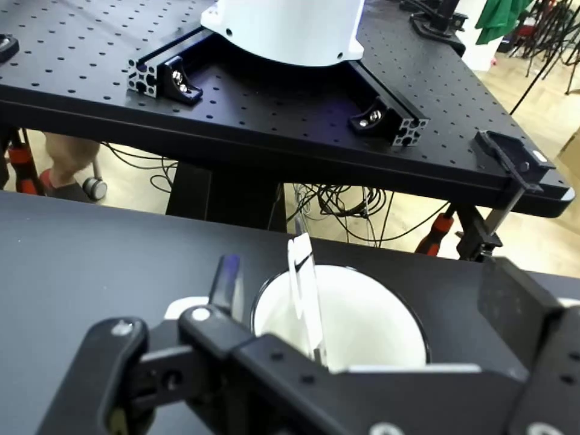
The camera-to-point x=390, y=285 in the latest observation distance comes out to 39 centimeters.
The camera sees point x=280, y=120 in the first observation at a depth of 43 centimeters.
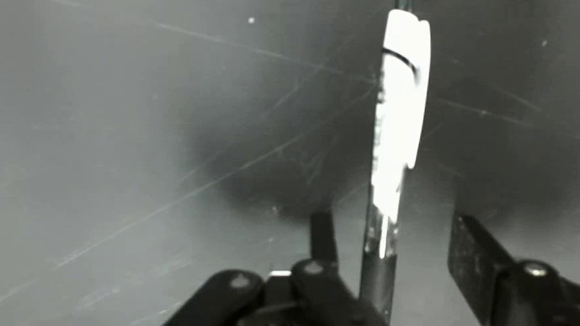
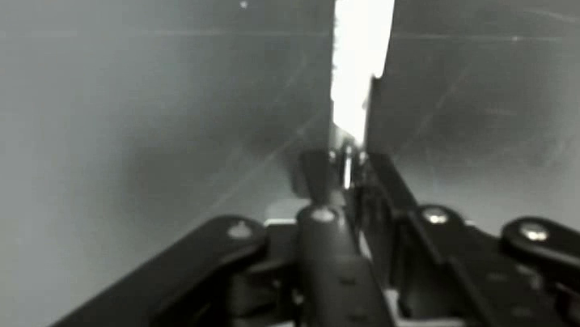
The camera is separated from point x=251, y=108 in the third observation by 18 centimeters.
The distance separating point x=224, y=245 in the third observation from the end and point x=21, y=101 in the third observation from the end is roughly 21 centimeters.
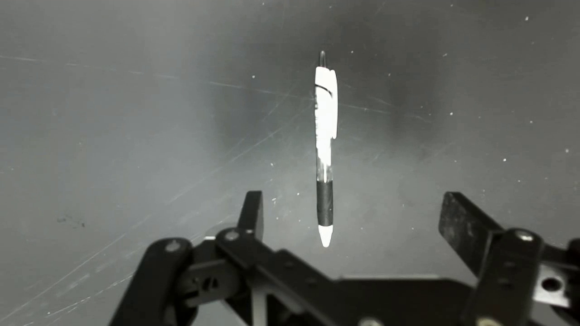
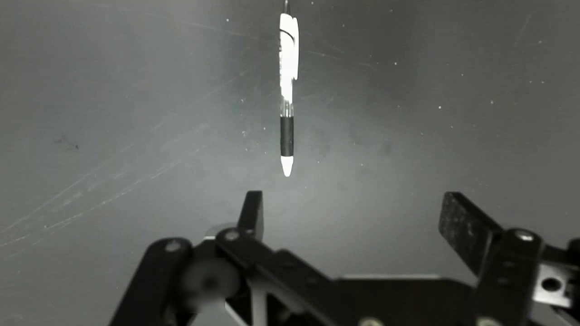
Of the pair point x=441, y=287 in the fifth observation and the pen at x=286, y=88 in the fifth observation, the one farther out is the pen at x=286, y=88 in the fifth observation.
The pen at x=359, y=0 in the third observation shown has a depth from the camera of 15 centimeters.
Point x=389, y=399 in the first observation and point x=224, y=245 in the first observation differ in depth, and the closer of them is point x=389, y=399 in the first observation.
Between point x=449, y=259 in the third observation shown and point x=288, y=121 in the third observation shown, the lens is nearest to point x=449, y=259 in the third observation shown.
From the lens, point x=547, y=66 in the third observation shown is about 18 centimeters away.
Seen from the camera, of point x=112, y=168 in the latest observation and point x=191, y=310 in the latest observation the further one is point x=112, y=168 in the latest observation.
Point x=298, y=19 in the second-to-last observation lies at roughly 21 centimeters from the camera.
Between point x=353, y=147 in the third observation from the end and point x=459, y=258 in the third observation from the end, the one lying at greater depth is point x=353, y=147 in the third observation from the end.
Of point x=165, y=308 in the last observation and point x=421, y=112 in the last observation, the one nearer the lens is point x=165, y=308 in the last observation.
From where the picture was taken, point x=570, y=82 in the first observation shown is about 358 centimeters away.
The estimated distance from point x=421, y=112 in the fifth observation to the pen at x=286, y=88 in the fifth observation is 12 centimeters.
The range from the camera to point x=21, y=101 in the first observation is 38 centimeters.
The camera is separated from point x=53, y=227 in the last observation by 31 centimeters.
